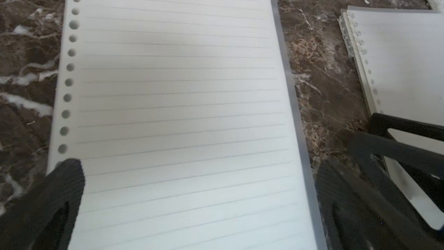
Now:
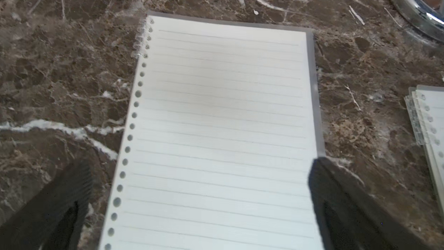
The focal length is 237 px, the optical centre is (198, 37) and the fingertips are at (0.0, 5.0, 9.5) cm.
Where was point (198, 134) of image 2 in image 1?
[162, 66]
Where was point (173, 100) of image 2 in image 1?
[125, 30]
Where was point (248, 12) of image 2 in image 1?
out of view
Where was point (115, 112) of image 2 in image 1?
[38, 53]
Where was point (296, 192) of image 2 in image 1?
[273, 111]
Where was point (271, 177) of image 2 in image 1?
[247, 100]
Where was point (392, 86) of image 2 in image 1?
[333, 7]
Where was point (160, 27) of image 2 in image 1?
out of view
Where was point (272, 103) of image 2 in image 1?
[238, 26]
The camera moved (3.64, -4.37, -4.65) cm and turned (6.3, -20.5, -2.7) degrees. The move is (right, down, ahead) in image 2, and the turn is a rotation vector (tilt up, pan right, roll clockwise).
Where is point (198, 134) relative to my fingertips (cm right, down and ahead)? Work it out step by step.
In image 1: (162, 66)
Lens distortion: small
With the camera's turn undone = (162, 66) rotated by (-6.3, 20.5, 2.7) degrees = (246, 94)
Shift in x = 246 - 198 = 48 px
Pixels from centre = 246 - 198 = 48 px
Depth = (focal length * move right - pixels from centre * move ahead) / shift = (237 * 3.64 - 48 * (-4.65)) / 48 = (862.68 - (-223.2)) / 48 = 1085.88 / 48 = 22.6 cm
Right of the camera: about 0.0 cm
Down from the camera: about 8.6 cm
Offset = (right, down, depth) - fingertips = (0.0, 8.6, 22.6) - (0.0, 5.0, 9.5) = (0.0, 3.6, 13.1) cm
Between the fingers? no
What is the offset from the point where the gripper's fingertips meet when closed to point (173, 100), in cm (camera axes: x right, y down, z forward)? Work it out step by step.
In image 1: (125, 30)
Lens distortion: small, but non-square pixels can throw off triangulation
Estimated depth: about 23.8 cm
Right of the camera: about -2.5 cm
Down from the camera: about 5.9 cm
Offset = (right, down, depth) - fingertips = (-2.5, 5.9, 23.8) - (0.0, 5.0, 9.5) = (-2.5, 0.9, 14.3) cm
Between the fingers? no
